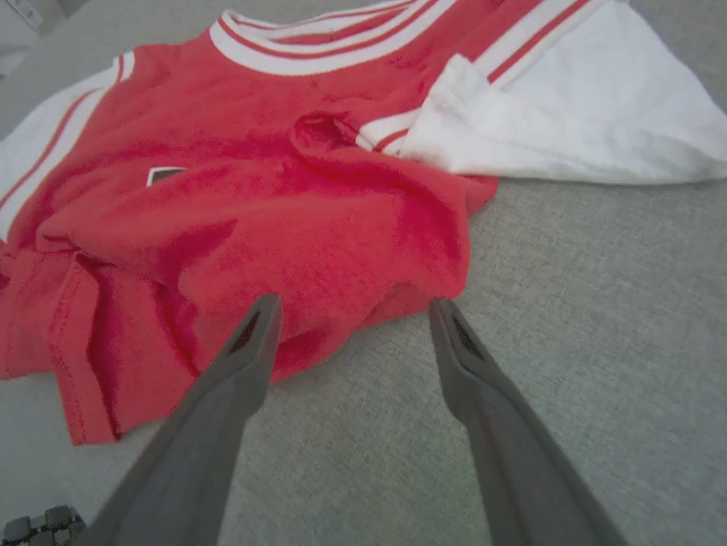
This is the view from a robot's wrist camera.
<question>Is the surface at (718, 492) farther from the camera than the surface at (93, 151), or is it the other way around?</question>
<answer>the surface at (93, 151)</answer>
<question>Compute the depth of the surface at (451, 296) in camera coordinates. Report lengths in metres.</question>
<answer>0.139 m</answer>
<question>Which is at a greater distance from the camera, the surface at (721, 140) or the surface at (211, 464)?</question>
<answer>the surface at (721, 140)</answer>
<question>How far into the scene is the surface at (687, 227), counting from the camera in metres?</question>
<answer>0.133 m</answer>
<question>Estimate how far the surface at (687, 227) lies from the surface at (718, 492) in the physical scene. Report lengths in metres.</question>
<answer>0.084 m</answer>
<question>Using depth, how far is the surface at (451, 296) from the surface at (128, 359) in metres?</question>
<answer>0.135 m</answer>
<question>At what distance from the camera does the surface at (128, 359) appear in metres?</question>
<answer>0.151 m</answer>
